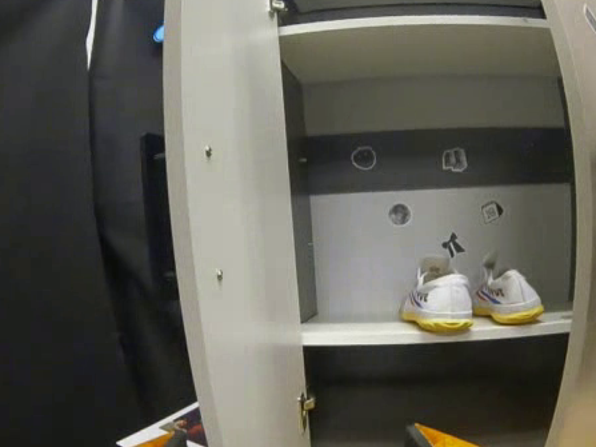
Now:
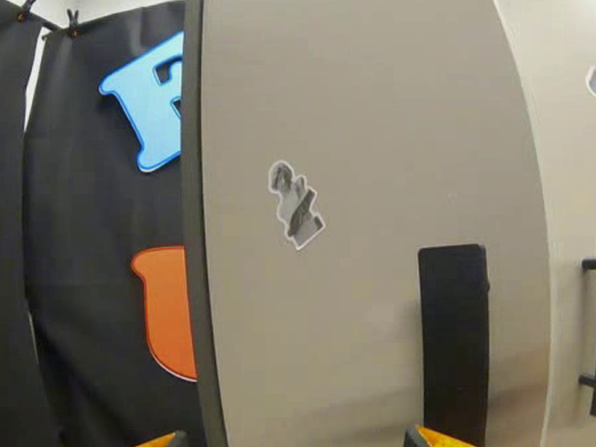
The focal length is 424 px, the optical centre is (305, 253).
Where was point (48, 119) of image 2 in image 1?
[108, 65]
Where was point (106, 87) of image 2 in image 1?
[158, 37]
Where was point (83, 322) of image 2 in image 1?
[144, 236]
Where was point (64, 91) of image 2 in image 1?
[120, 41]
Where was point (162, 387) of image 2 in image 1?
hidden
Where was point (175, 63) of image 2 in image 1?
hidden
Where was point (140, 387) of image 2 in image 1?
hidden
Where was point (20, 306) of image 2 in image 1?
[88, 225]
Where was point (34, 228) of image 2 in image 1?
[99, 159]
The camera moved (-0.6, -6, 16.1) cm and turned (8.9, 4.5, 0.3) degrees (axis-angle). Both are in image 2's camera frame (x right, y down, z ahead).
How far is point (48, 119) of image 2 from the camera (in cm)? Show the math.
In image 1: (108, 65)
Lens distortion: too large to triangulate
Depth ≈ 82.1 cm
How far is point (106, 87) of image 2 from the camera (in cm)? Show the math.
In image 1: (158, 37)
Lens distortion: too large to triangulate
Depth ≈ 85.8 cm
